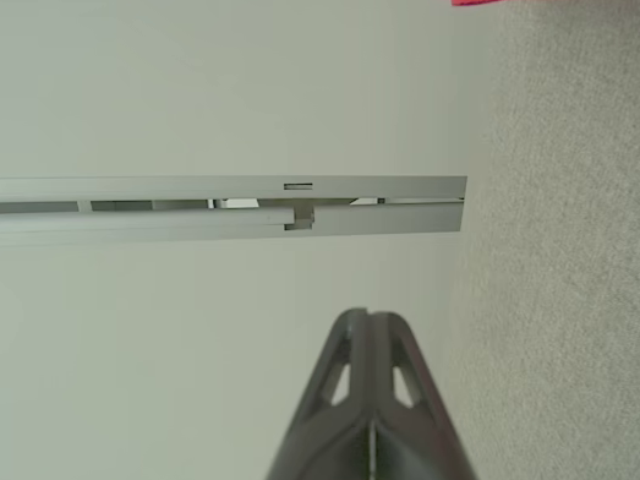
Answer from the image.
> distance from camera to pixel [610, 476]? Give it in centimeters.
The depth is 21.7cm.
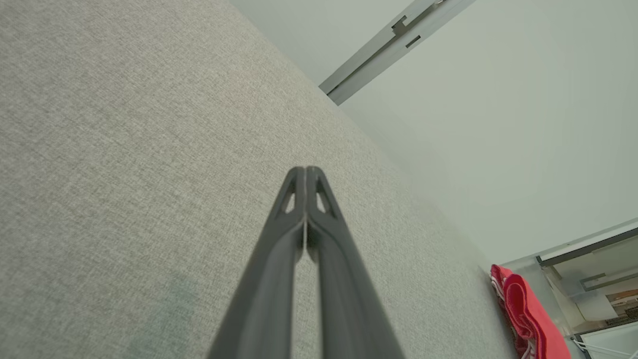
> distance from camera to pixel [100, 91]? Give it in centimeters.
The depth is 15.5cm.
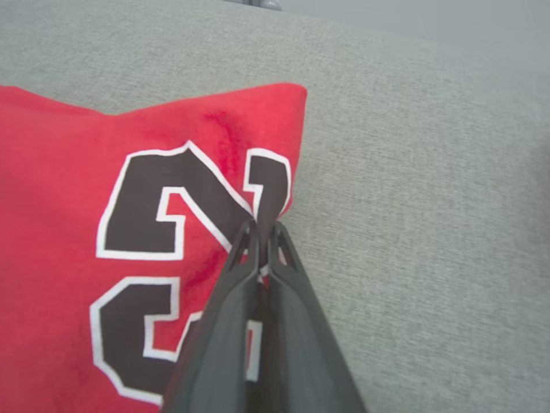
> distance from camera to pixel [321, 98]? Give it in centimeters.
The depth is 19.5cm.
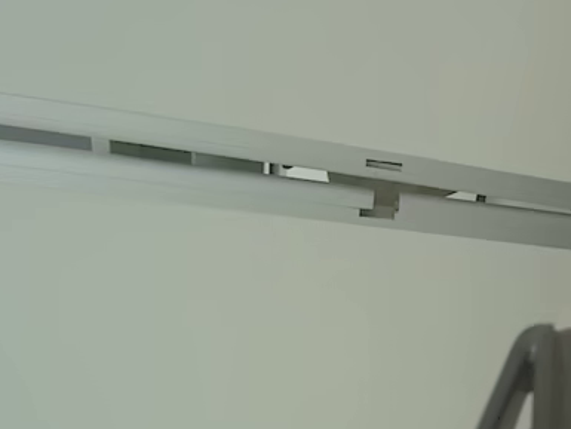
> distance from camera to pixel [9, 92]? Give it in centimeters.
The depth is 67.4cm.
